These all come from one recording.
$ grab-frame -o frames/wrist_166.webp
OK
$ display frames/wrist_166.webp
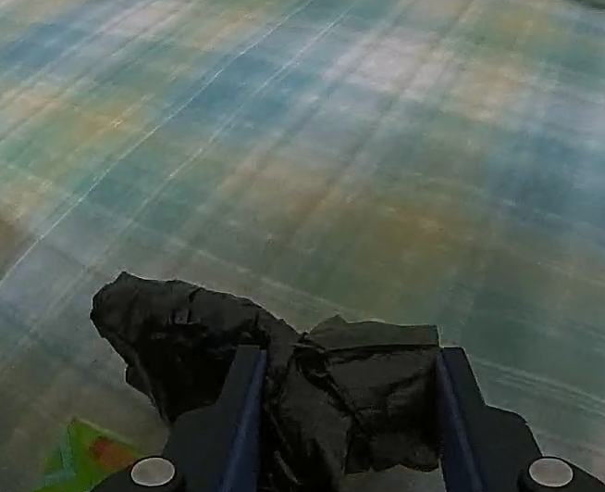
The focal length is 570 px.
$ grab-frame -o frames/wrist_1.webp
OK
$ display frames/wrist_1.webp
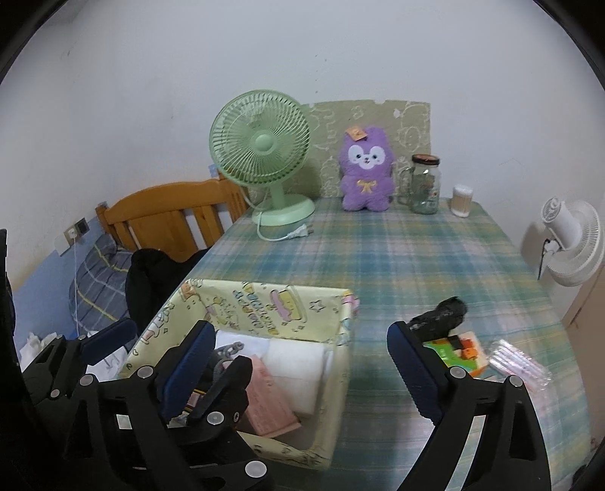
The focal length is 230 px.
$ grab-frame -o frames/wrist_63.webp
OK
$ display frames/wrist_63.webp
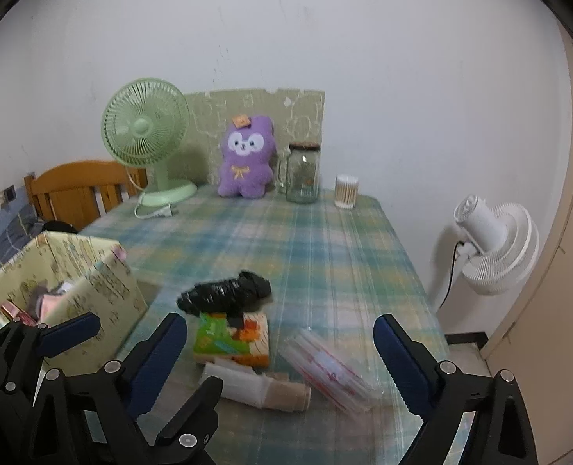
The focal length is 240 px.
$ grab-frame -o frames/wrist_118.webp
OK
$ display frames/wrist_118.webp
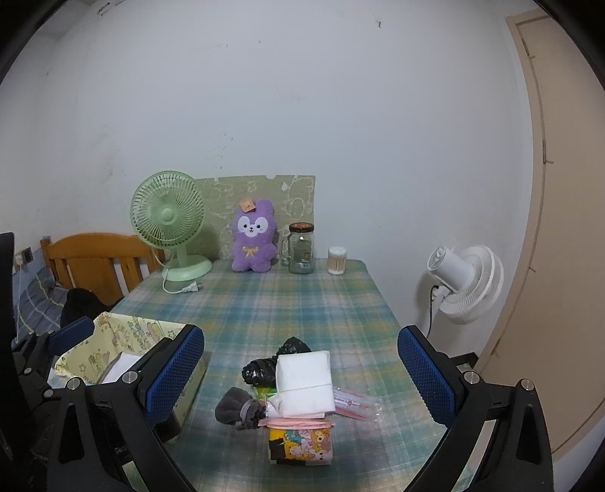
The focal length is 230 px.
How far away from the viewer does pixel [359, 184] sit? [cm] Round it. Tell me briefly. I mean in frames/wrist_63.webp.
Somewhere near 65 centimeters.
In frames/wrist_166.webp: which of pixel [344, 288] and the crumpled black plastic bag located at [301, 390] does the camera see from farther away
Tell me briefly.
It would be pixel [344, 288].
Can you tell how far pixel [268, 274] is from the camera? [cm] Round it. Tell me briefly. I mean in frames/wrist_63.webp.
About 33 centimeters from the camera.
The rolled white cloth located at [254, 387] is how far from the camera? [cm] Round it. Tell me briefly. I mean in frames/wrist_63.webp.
The rolled white cloth located at [254, 387] sits about 17 centimeters away.
